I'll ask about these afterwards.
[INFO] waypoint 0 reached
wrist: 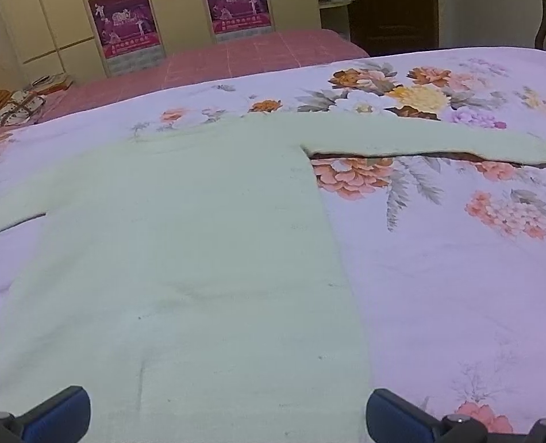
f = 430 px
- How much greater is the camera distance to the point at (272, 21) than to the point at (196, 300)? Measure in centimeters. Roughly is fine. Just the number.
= 241
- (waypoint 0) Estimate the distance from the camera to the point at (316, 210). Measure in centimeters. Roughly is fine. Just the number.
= 49
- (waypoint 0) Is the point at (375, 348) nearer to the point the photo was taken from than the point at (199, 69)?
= Yep
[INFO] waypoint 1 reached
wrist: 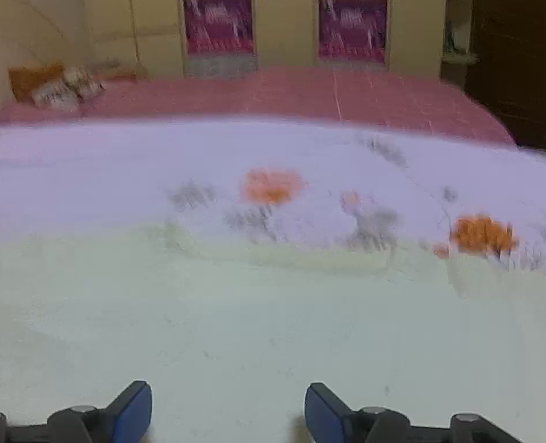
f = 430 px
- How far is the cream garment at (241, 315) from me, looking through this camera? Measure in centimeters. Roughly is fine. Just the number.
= 23
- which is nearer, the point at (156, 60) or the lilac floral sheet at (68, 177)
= lilac floral sheet at (68, 177)
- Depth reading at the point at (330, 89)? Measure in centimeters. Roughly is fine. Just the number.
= 161
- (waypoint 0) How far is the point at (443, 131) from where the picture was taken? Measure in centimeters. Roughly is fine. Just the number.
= 61
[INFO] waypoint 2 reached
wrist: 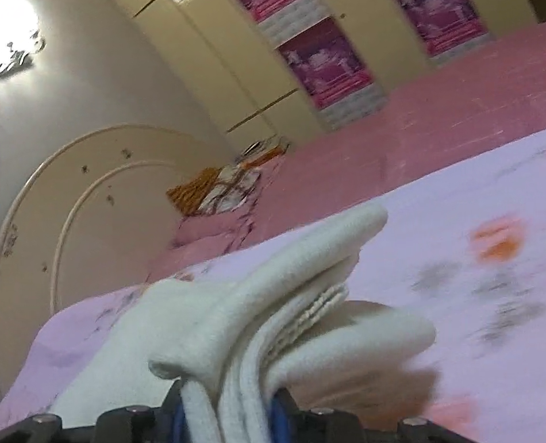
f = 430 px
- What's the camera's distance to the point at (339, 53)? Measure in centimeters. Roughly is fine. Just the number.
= 236
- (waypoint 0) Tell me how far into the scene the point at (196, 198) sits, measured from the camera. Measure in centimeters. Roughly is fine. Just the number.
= 54
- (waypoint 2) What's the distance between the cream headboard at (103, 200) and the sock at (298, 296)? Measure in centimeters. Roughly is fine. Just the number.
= 162
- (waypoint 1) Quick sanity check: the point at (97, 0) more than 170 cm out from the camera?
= Yep
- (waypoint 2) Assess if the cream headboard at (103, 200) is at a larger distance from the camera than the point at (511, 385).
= Yep
